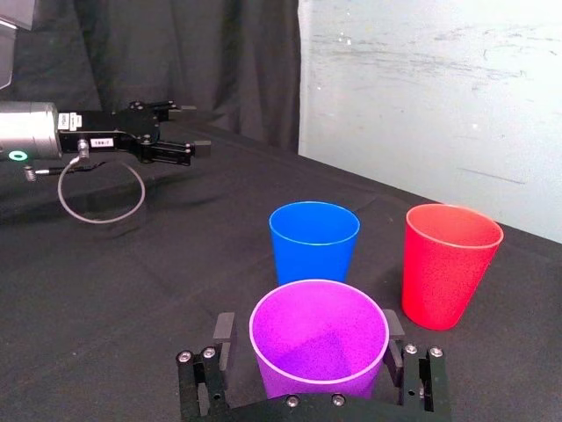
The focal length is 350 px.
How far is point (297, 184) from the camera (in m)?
0.514
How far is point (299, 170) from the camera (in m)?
0.566
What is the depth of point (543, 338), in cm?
25.8
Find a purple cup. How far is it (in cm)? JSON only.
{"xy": [319, 333], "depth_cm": 18.8}
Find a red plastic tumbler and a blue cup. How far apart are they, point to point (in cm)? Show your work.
Red plastic tumbler: at (451, 245), depth ≈ 21.6 cm
Blue cup: at (313, 233), depth ≈ 28.3 cm
Offset in the image plane ≈ 8.2 cm
Depth offset = 28.3 - 21.6 = 6.7 cm
Straight-line distance = √(offset in the image plane² + depth offset²) = √(8.2² + 6.7²) = 10.6 cm
